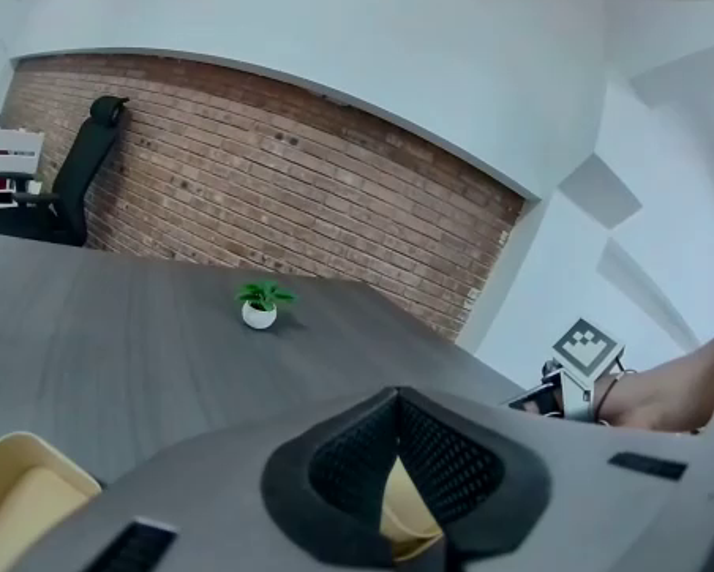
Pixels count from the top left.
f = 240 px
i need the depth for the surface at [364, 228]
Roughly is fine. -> It's roughly 1.00 m from the lens.
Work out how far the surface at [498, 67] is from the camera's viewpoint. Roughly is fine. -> Roughly 0.64 m from the viewpoint.
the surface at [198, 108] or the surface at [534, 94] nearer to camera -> The surface at [534, 94] is nearer.
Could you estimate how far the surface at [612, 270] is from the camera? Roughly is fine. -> Estimated at 0.91 m.
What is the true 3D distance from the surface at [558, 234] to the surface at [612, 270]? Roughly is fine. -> approx 0.65 m
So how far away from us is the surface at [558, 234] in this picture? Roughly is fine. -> Looks like 0.76 m.
